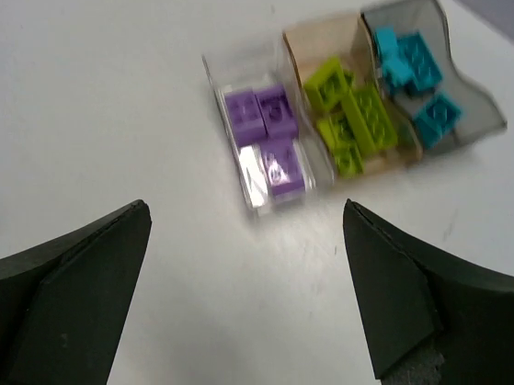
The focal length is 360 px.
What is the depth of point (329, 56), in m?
0.410
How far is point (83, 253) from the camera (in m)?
0.095
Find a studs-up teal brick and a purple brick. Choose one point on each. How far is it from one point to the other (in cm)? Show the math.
Studs-up teal brick: pixel (438, 118), depth ≈ 35.4 cm
Purple brick: pixel (247, 123), depth ≈ 37.1 cm
Difference across the image ≈ 18.9 cm
Depth difference = 37.1 − 35.4 = 1.7 cm
Distance = √(difference across the image² + depth difference²) = √(18.9² + 1.7²) = 19.0 cm
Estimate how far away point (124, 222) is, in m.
0.123
